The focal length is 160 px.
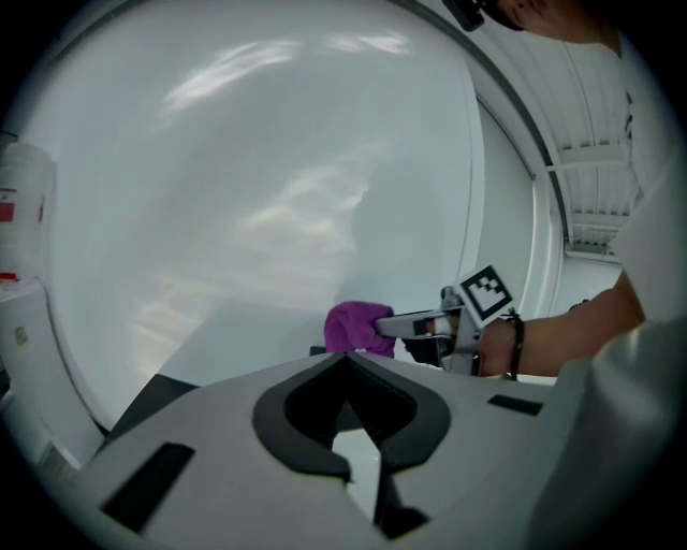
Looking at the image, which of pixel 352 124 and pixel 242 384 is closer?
pixel 242 384

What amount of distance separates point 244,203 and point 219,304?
0.665 ft

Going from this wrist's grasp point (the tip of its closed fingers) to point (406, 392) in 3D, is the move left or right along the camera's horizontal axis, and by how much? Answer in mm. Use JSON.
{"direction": "right", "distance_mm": 18}

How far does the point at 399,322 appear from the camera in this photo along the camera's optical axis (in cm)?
20.9

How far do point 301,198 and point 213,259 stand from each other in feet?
0.682

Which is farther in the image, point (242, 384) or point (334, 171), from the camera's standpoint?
point (334, 171)

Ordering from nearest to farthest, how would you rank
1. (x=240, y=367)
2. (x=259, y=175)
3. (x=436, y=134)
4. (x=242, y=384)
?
(x=242, y=384) < (x=259, y=175) < (x=240, y=367) < (x=436, y=134)

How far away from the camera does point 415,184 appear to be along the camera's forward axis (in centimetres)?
37.0

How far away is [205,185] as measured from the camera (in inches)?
9.12

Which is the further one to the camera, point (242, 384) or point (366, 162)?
point (366, 162)

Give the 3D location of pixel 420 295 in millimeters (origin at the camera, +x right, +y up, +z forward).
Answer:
(213, -58, 428)

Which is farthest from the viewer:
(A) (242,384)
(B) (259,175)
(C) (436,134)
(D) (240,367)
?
(C) (436,134)

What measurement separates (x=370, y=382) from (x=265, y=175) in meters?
0.355

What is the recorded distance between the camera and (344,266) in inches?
13.54

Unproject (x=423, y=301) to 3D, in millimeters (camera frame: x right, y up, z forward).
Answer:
(227, -75, 436)

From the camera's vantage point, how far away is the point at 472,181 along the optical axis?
0.444 meters

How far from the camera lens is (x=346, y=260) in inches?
13.51

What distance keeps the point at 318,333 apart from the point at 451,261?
1.447ft

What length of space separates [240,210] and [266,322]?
22.8cm

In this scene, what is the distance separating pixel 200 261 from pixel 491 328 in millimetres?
479

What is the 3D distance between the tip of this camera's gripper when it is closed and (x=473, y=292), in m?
0.167

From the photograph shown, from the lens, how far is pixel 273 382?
0.065 metres

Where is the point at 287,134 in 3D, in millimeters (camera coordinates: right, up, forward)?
(-118, 289, 262)

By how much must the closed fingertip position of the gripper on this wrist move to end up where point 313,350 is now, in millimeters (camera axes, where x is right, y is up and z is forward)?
(-76, -116, 231)

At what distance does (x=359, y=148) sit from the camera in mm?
311

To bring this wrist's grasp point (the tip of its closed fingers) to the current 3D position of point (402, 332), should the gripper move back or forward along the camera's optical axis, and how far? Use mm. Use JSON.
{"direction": "forward", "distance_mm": 96}

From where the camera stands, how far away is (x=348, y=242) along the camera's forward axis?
0.338 meters
